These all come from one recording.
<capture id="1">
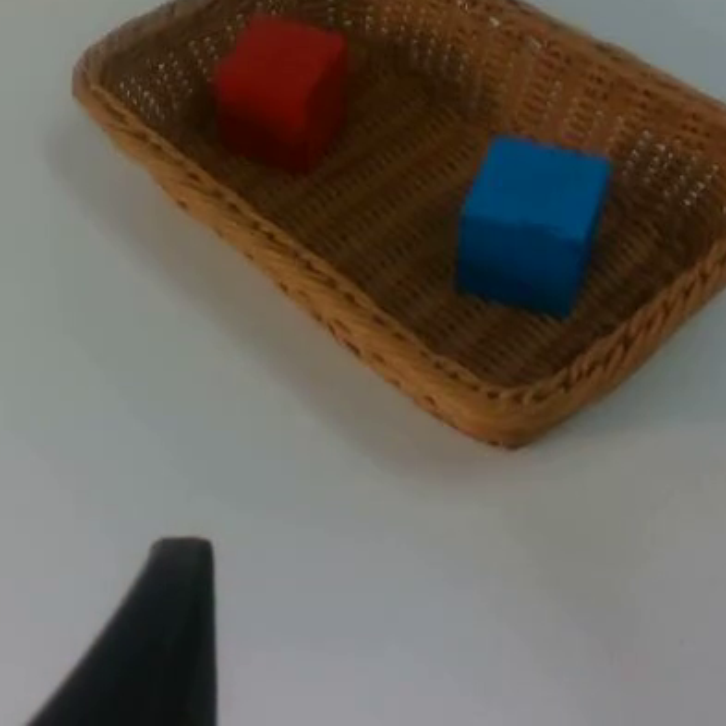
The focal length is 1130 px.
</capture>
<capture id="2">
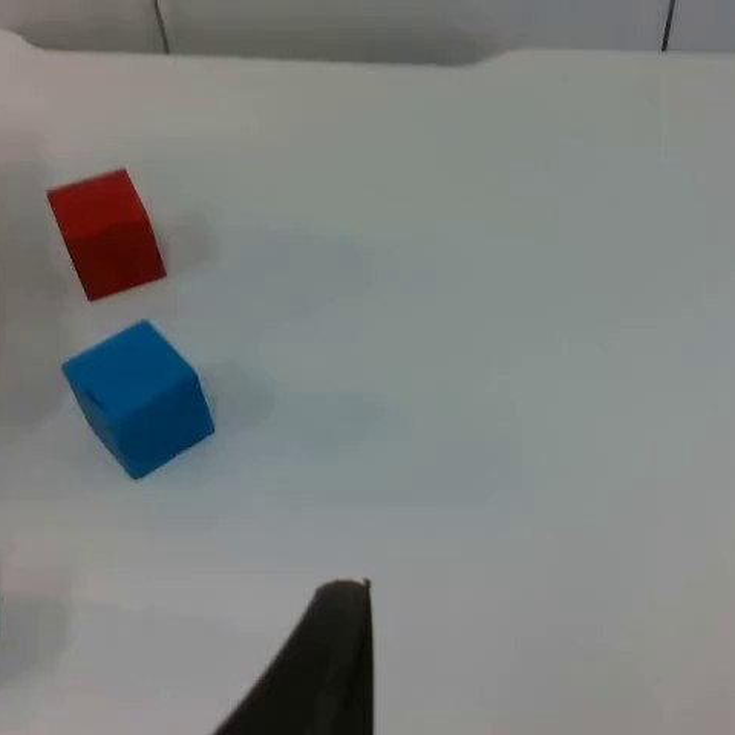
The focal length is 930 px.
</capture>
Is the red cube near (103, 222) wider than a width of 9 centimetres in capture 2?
No
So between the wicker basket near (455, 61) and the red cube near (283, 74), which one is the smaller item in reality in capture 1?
The red cube
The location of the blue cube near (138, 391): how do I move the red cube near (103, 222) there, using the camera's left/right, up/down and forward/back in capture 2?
Right 4.3 centimetres / down 9.6 centimetres / back 8.2 centimetres
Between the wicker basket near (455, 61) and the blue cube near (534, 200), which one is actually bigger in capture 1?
The wicker basket
